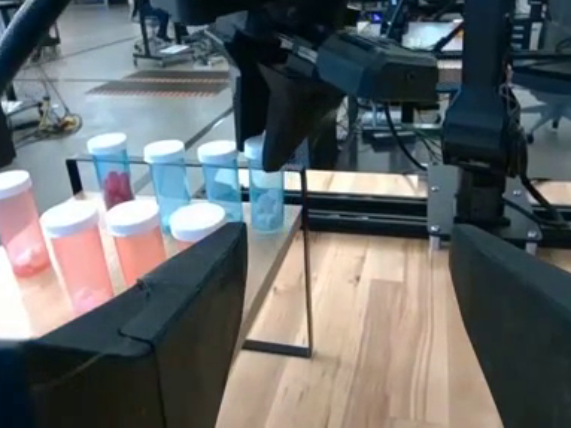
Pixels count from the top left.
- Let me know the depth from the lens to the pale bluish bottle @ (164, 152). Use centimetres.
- 31.9 centimetres
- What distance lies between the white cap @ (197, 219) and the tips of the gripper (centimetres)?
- 14.1 centimetres
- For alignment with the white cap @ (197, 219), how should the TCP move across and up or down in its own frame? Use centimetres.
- left: 6.7 centimetres, down: 5.0 centimetres
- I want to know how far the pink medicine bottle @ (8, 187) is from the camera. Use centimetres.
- 28.5 centimetres
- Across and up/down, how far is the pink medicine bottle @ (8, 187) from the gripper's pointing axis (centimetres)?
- left: 19.3 centimetres, down: 5.5 centimetres
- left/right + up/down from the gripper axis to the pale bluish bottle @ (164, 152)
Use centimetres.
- left: 11.0 centimetres, down: 4.7 centimetres
